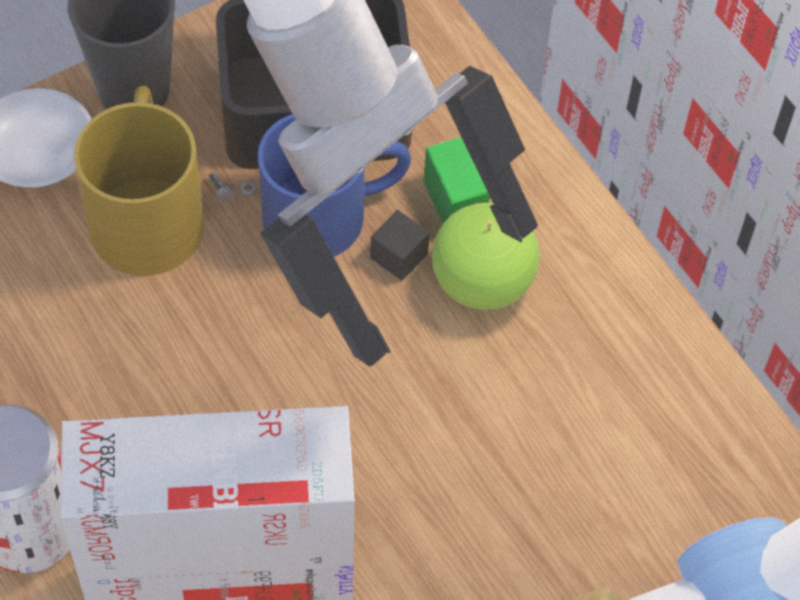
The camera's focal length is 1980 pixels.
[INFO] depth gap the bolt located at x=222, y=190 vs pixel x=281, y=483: 0.3 meters
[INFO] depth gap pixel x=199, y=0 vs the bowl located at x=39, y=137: 1.0 meters
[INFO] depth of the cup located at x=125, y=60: 1.4 meters
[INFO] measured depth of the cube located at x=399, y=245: 1.4 meters
